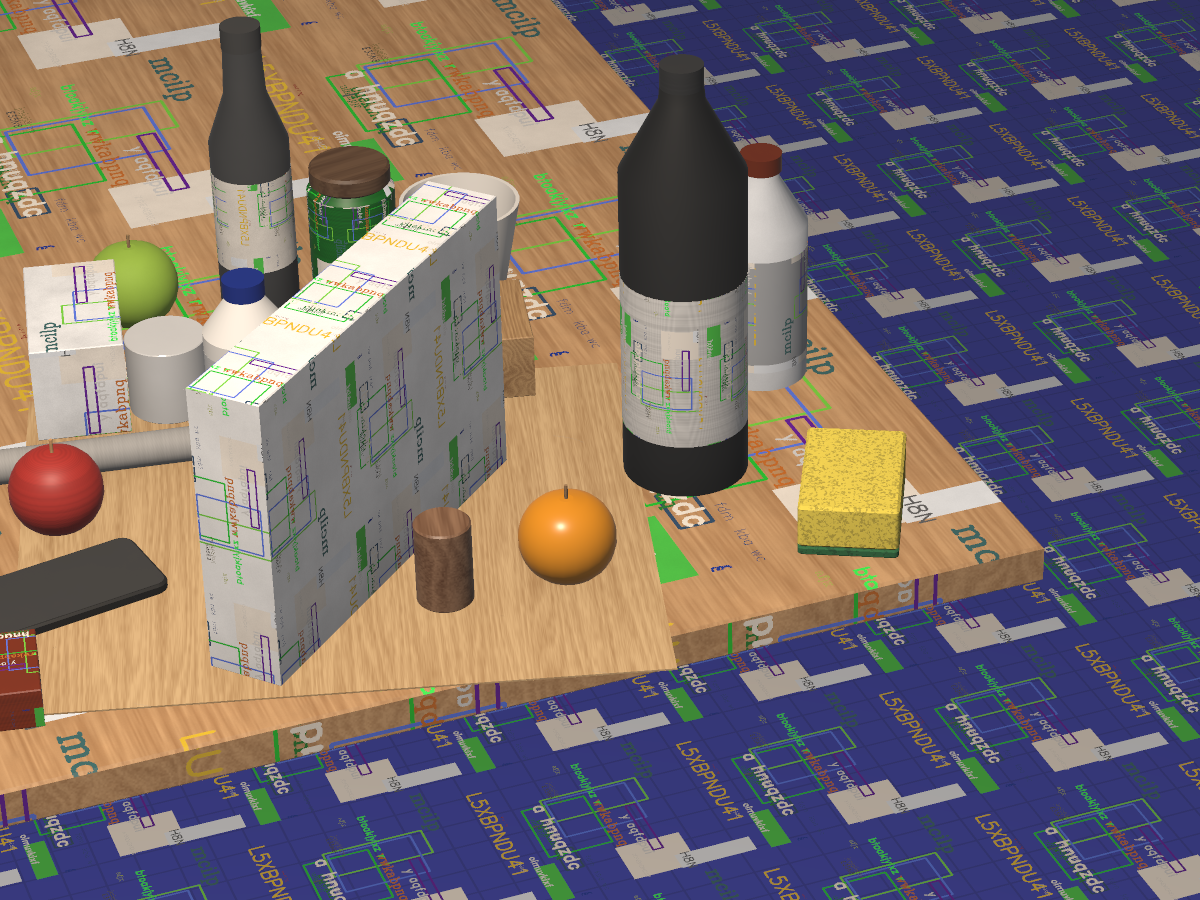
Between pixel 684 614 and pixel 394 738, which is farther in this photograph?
pixel 394 738

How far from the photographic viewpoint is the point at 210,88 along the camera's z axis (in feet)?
10.387

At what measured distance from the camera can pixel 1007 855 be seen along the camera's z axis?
3697 mm

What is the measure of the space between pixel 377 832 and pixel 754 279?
1.238 meters

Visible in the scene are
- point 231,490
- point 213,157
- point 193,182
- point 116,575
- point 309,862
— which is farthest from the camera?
point 309,862

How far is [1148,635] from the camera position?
401.8 centimetres

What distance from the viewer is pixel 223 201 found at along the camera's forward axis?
9.117ft

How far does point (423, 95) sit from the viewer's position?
3146 mm

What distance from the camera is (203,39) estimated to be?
10.659 feet

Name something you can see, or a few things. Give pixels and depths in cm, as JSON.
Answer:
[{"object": "cylinder", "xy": [443, 559], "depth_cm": 245.6}, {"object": "box", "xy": [347, 429], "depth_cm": 241.3}]

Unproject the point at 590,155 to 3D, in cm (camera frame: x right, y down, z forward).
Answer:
(-0.8, -24.0, 304.5)

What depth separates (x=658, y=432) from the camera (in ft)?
8.446

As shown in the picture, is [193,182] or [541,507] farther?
[193,182]

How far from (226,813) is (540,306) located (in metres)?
1.114

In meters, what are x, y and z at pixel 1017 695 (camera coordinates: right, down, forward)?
(0.439, 0.258, 3.929)

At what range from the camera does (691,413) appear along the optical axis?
2.561 meters

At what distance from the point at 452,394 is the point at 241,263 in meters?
0.326

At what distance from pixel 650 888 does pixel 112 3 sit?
1018 mm
